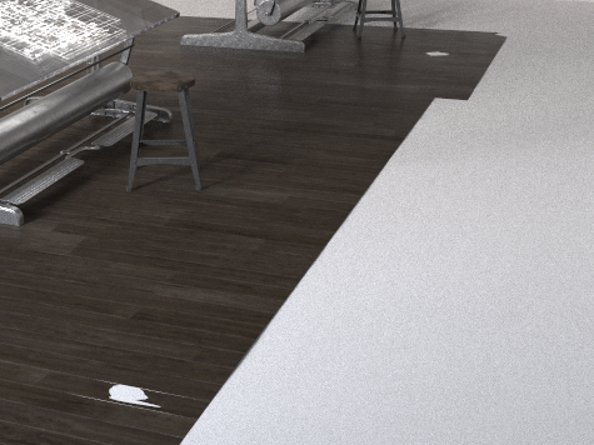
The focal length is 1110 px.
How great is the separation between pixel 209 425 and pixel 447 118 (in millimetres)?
3547

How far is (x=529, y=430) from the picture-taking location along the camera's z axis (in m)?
3.44

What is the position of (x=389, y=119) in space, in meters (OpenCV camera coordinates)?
(0.53, -0.60, 6.50)

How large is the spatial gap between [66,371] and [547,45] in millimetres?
5629

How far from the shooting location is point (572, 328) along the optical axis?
4.07 meters

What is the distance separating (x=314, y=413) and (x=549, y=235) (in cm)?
179

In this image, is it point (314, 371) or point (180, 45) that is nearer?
point (314, 371)

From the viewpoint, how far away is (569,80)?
7356 mm

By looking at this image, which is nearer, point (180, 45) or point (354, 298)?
point (354, 298)

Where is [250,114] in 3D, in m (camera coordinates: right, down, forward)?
(-0.27, -0.64, 6.59)

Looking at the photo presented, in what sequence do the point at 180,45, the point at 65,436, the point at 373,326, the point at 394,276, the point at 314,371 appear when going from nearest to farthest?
1. the point at 65,436
2. the point at 314,371
3. the point at 373,326
4. the point at 394,276
5. the point at 180,45

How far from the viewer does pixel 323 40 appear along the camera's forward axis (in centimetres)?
852

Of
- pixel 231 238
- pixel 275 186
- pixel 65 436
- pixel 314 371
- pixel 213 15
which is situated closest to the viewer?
pixel 65 436

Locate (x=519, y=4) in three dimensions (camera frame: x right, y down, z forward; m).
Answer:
(1.95, -1.92, 9.90)

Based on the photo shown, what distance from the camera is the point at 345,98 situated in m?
6.94

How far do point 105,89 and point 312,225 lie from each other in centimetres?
171

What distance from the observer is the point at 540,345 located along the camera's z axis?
3938mm

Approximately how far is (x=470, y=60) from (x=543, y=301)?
391 cm

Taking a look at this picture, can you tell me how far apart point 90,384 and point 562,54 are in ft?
17.8

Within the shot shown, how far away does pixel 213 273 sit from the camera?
444cm

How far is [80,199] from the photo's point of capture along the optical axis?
521cm

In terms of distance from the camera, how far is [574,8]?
9711mm

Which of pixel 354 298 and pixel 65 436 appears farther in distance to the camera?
pixel 354 298
